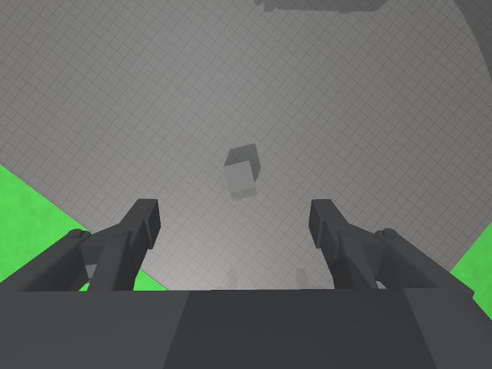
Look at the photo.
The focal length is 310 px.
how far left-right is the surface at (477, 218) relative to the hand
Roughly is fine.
Close to 34 centimetres to the right.

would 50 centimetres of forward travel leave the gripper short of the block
Nope.

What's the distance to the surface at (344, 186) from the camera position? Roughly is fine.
43 centimetres or so.

